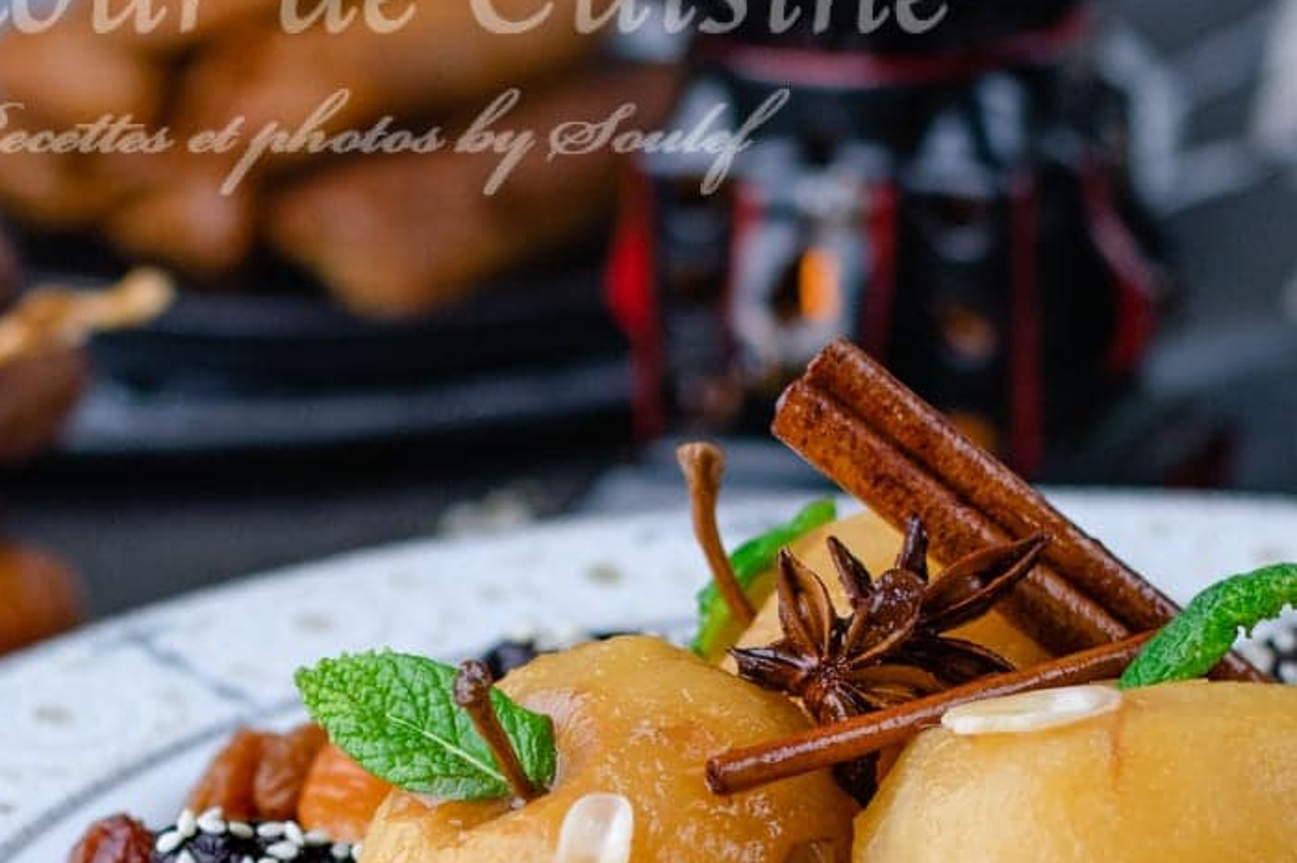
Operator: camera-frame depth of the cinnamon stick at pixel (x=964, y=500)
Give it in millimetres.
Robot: 629
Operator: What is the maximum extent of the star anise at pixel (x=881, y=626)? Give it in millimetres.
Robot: 38
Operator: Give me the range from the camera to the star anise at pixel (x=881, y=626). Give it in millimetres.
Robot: 607
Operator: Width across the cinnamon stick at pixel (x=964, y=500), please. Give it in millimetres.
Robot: 14
